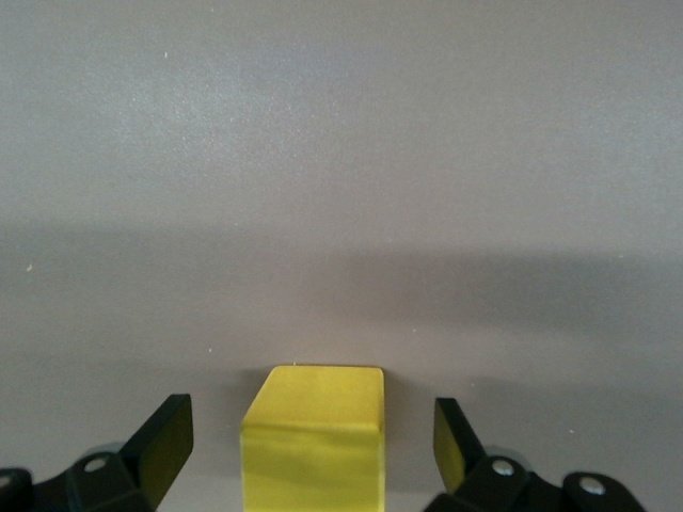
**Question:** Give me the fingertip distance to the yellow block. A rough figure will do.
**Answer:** About 3 cm straight-line.

